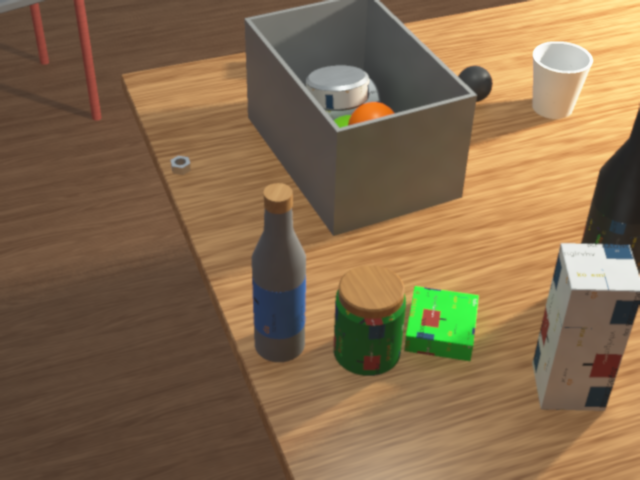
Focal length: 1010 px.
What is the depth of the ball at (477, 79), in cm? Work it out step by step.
Actual size: about 5.2 cm
Edge pixels: (468, 67), (488, 94)
Size in the image = sqrt((488 - 468)^2 + (94 - 67)^2) = 34 px
Distance from the camera = focal length * actual size / size in the image = 1010 * 5.2 / 34 = 154.5 cm
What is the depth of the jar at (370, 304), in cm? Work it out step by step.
Actual size: about 12.6 cm
Edge pixels: (367, 375), (372, 265)
Size in the image = sqrt((372 - 367)^2 + (375 - 265)^2) = 110 px
Distance from the camera = focal length * actual size / size in the image = 1010 * 12.6 / 110 = 115.7 cm
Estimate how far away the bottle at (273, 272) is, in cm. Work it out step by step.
Actual size: about 5.8 cm
Edge pixels: (252, 272), (305, 272)
Size in the image = 305 - 252 = 53 px
Distance from the camera = focal length * actual size / size in the image = 1010 * 5.8 / 53 = 110.5 cm
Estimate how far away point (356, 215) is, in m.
1.34
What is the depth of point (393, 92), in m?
1.51
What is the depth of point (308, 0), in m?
3.66
